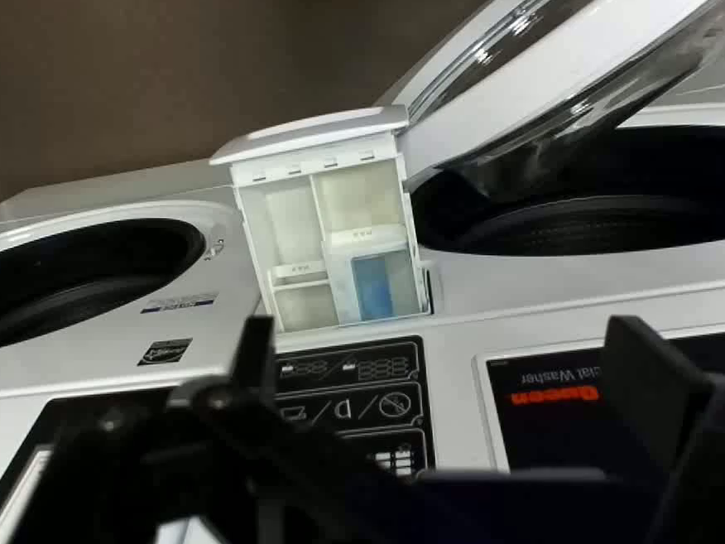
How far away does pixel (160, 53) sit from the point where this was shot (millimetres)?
It's 1096 millimetres away.
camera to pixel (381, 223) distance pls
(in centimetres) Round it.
43 centimetres, roughly.
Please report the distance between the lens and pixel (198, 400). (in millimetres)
114 millimetres from the camera.
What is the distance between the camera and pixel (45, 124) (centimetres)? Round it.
I'd say 115 centimetres.
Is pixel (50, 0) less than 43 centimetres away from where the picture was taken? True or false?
False.
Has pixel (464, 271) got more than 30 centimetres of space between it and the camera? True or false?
True.
